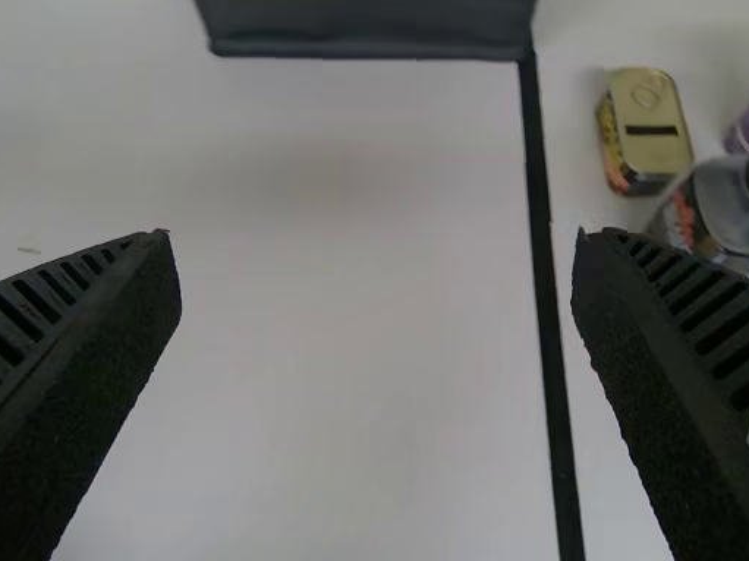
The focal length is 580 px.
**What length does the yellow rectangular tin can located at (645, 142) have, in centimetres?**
11.0 centimeters

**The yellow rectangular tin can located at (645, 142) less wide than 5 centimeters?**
No

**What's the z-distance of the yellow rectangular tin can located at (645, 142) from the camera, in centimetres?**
46.2 centimeters

